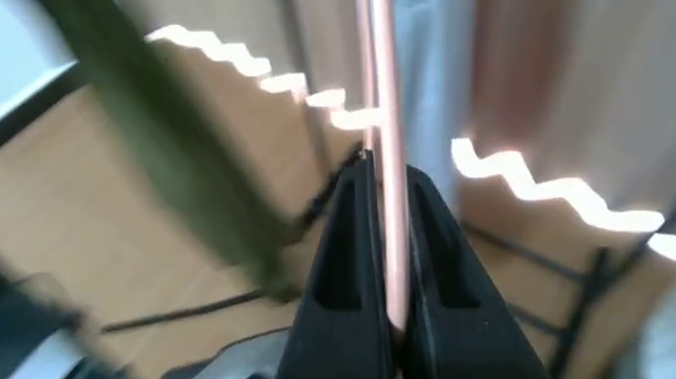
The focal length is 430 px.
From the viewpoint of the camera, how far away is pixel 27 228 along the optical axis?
1.426 metres

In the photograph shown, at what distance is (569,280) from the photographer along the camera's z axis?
1035 millimetres

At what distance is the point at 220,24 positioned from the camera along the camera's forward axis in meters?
1.378

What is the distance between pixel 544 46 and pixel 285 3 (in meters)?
0.672

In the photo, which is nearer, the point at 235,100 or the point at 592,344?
the point at 592,344

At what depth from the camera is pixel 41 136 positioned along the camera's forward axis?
164.3 centimetres

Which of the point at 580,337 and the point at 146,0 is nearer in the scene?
the point at 580,337

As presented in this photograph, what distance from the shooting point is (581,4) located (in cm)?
80.6

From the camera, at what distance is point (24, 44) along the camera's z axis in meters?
1.641

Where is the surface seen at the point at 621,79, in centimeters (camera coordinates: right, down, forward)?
(61.6, -23.9, 89.7)

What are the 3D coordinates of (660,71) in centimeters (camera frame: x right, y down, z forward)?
(66.0, -24.1, 84.0)

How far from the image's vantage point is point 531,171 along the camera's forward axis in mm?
1190

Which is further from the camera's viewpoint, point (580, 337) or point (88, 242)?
point (88, 242)

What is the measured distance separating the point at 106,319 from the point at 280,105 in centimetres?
86.5

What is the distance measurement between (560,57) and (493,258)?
1.686 feet

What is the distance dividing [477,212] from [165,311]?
0.909 meters

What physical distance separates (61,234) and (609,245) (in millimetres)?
1620

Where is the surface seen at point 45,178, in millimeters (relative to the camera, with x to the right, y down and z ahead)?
(-1037, -40, 1532)

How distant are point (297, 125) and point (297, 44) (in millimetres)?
292

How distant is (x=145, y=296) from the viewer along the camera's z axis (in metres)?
1.225

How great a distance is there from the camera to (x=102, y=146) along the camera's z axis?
5.137 ft
